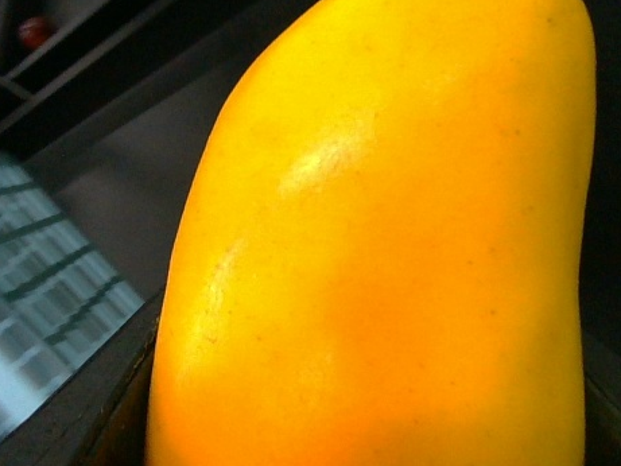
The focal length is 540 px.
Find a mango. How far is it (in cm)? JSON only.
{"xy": [371, 333], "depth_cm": 6.1}
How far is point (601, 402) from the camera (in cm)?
6.9
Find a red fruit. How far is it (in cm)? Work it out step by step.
Position in the image: (35, 30)
Edge pixels: (22, 44), (46, 20)
Apparent size = sqrt((46 - 22)^2 + (44 - 20)^2) = 34 px
True size ≈ 6.0 cm
Depth = focal length * true size / apparent size = 540 * 6.0 / 34 = 95.3 cm
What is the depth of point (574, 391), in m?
0.065
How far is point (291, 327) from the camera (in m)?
0.062
